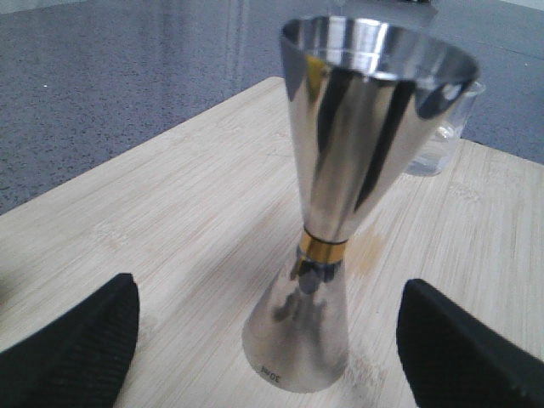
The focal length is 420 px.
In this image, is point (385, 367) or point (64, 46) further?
point (64, 46)

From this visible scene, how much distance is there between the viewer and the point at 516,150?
379mm

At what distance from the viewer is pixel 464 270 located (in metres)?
0.21

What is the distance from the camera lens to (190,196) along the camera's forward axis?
0.23 meters

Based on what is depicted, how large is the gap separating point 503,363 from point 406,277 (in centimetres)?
12.9

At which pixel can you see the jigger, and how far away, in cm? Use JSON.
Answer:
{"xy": [340, 213], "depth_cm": 11.6}

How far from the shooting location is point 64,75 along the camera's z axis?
0.37 m

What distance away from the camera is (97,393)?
0.09 m

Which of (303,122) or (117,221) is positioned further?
(117,221)

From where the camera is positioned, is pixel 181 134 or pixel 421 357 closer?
pixel 421 357

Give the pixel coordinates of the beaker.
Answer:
(442, 144)

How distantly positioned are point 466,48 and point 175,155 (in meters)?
0.58

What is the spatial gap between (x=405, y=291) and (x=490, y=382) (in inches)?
1.39

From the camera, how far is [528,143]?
398mm

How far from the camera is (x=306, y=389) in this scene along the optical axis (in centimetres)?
14.7

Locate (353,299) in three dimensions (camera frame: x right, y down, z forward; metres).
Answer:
(0.035, 0.050, 0.185)

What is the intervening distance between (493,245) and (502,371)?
17.7 centimetres

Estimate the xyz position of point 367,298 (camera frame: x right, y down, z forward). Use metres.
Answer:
(0.042, 0.050, 0.186)

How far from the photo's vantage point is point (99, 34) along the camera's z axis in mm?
469
